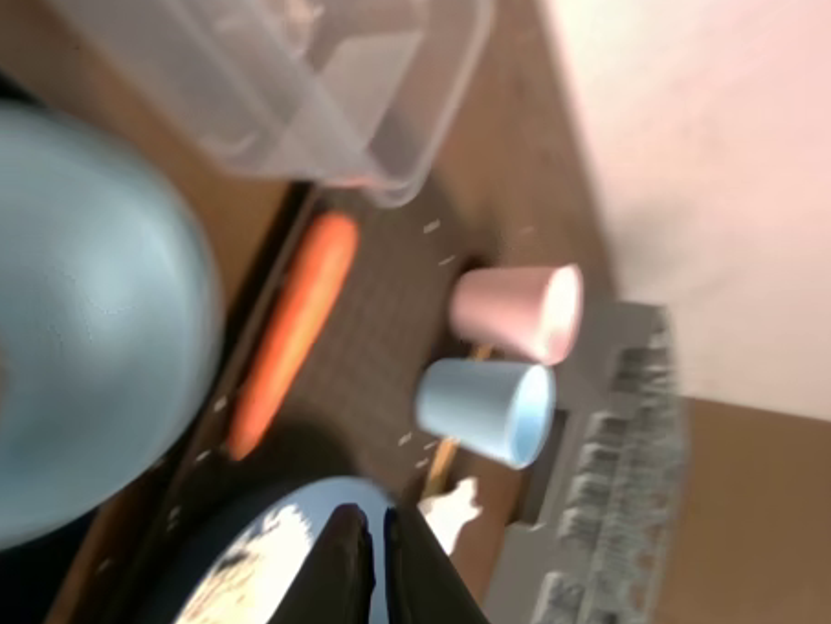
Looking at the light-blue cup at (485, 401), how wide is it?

0.067 metres

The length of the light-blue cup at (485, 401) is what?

0.103 metres

